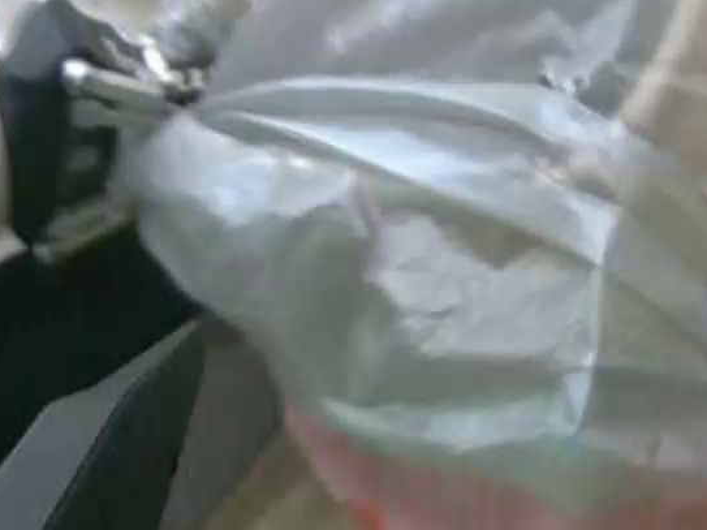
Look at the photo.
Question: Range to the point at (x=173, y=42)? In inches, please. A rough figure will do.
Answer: 12 inches, roughly.

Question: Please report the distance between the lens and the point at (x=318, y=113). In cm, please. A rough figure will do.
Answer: Depth: 24 centimetres.

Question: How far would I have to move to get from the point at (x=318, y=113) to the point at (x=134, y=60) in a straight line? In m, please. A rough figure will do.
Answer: approx 0.09 metres

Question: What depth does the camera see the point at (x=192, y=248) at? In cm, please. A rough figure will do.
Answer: Roughly 25 centimetres from the viewpoint.

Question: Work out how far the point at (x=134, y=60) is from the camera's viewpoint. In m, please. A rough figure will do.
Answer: 0.28 metres from the camera.

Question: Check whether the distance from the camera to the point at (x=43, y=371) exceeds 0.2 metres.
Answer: yes

